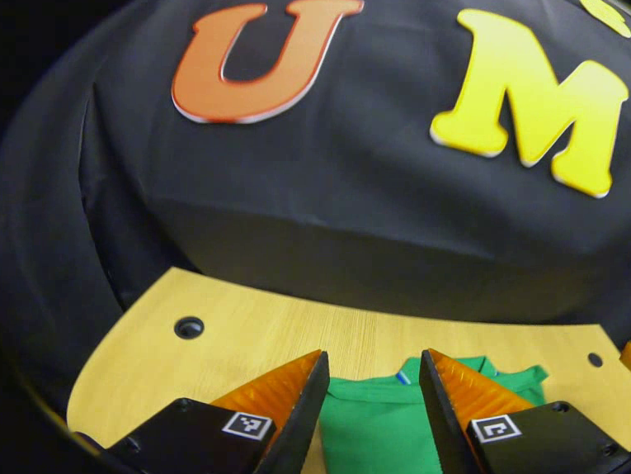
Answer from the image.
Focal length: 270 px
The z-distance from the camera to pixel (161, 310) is 39.5cm.
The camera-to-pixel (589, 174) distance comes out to 22.9cm.
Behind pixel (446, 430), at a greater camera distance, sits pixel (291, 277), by 37.9cm.
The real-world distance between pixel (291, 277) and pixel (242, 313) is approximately 11.1cm.
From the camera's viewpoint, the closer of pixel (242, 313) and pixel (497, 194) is pixel (497, 194).
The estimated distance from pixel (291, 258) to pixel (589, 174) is 51.0cm.
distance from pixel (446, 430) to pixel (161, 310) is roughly 46.9cm
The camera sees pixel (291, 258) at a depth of 41.7cm.
